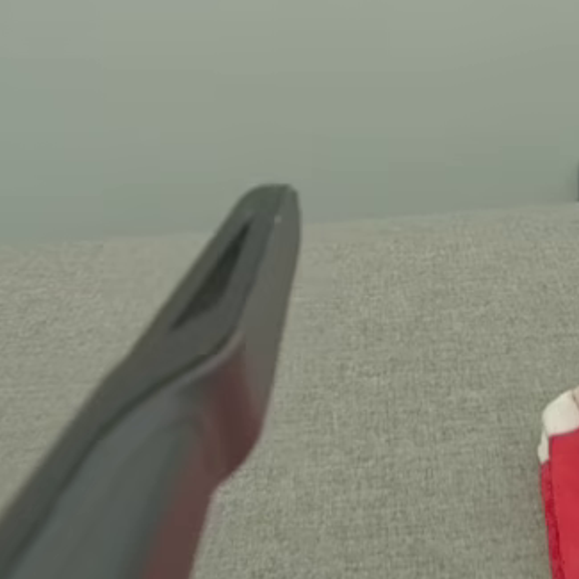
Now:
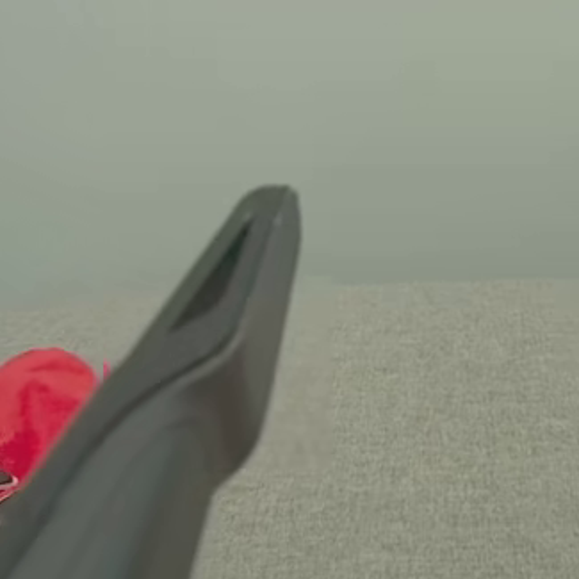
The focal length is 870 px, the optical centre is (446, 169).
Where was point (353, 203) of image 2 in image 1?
[253, 132]
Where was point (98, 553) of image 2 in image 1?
on the gripper
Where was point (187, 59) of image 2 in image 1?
out of view
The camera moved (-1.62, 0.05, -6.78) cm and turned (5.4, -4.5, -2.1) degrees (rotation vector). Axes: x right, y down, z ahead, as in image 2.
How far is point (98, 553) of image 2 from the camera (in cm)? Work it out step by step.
Match in image 1: it moves with the camera, so can't triangulate
Depth ≈ 6.2 cm
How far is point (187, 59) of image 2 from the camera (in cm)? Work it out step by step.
Match in image 1: out of view, so can't triangulate
Depth ≈ 69.9 cm
